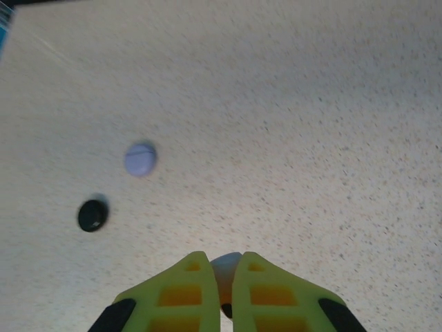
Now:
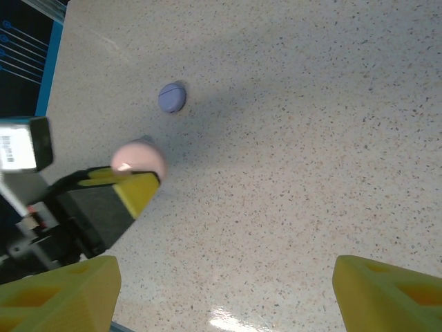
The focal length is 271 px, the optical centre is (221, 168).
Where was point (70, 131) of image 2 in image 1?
[3, 166]
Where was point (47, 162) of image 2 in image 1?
moved
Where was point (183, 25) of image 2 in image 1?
[159, 79]
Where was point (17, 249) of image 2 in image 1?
out of view
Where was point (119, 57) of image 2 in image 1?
[79, 94]
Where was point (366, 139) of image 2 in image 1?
[342, 247]
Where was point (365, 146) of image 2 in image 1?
[341, 255]
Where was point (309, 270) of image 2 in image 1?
out of view
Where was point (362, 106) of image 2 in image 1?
[340, 213]
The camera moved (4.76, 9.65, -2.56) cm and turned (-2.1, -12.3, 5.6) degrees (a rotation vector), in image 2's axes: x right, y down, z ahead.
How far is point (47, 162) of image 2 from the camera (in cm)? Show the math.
In image 1: it moved, so can't triangulate
Estimated depth ≈ 22.7 cm
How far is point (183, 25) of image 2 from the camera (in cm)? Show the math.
In image 1: (159, 79)
Lens distortion: small
Without the rotation = (159, 79) rotated by (2.1, 12.3, -5.6) degrees = (209, 74)
Disparity in y = 74 - 25 = 49 px
Pixels from centre = 74 - 168 = -94 px
Depth = (focal length * move down - pixels from centre * move ahead) / disparity = (271 * 9.65 - (-94) * (-2.56)) / 49 = (2615.15 - 240.64) / 49 = 2374.51 / 49 = 48.5 cm
